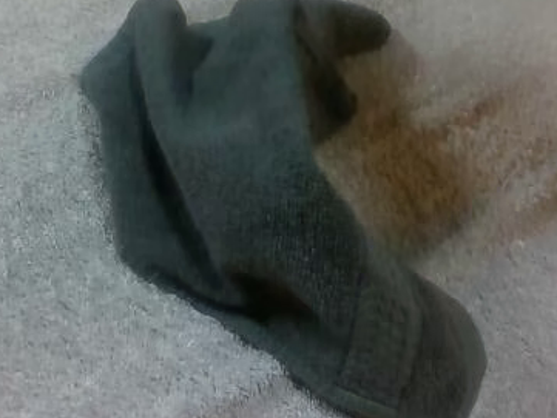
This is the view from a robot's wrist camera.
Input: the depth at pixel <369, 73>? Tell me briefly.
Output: It's roughly 18.5 inches from the lens.
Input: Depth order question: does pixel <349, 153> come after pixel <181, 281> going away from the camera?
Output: Yes
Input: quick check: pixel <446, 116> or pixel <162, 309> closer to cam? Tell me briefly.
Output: The closer one is pixel <162, 309>.
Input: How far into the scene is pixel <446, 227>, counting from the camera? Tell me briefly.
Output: Estimated at 16.6 inches.
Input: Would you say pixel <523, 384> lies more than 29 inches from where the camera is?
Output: No
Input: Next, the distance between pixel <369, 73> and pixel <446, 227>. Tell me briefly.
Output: Close to 3.7 inches.
